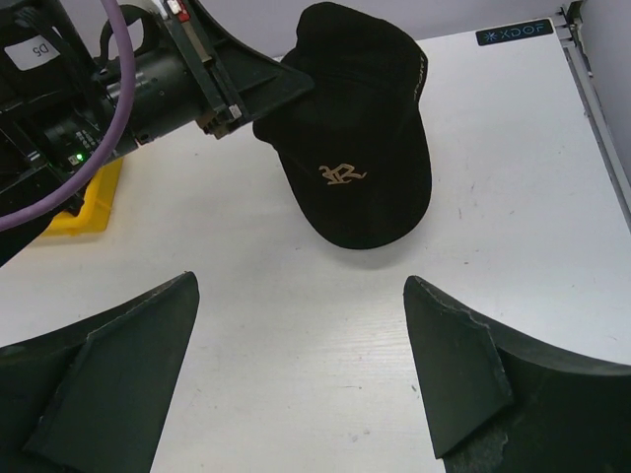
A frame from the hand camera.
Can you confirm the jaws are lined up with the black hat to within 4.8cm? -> no
